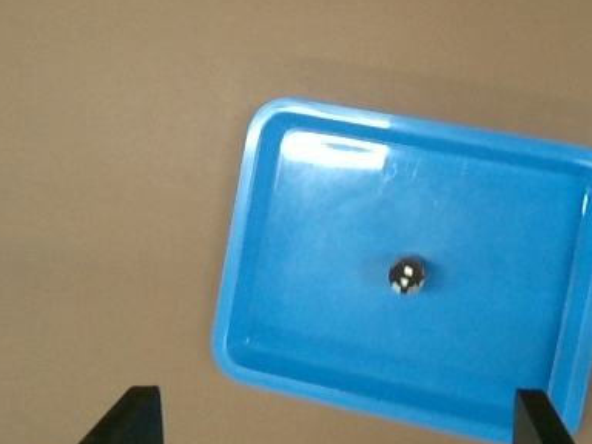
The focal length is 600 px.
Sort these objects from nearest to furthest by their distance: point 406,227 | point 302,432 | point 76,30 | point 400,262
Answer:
point 400,262
point 406,227
point 302,432
point 76,30

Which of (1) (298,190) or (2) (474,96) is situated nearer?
(2) (474,96)

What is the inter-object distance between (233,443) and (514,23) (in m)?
0.47

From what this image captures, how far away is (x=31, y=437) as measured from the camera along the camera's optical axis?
649 mm

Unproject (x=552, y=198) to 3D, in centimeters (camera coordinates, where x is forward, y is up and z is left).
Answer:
(50.5, 2.1, -22.7)

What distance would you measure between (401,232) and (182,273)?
0.709ft

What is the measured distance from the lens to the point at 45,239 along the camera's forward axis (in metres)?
0.63

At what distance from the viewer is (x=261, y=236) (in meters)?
0.57

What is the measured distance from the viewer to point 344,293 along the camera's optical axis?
55.8cm

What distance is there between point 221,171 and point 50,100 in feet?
0.63

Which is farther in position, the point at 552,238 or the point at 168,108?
the point at 168,108

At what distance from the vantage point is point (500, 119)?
1.690 feet

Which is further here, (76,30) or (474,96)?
(76,30)

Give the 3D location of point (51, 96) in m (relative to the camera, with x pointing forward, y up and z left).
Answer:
(0.625, 0.126, 0.241)

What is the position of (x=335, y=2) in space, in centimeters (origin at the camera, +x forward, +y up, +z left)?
(54.8, 20.5, -3.7)

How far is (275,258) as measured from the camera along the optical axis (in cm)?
57.3

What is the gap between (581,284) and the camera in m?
0.49

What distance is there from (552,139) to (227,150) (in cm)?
30.2

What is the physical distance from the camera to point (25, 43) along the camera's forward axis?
24.77 inches

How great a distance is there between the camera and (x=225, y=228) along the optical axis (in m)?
0.59

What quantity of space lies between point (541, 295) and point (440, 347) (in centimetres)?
10.3

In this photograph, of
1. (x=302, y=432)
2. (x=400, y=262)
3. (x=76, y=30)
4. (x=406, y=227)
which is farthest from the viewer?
(x=76, y=30)
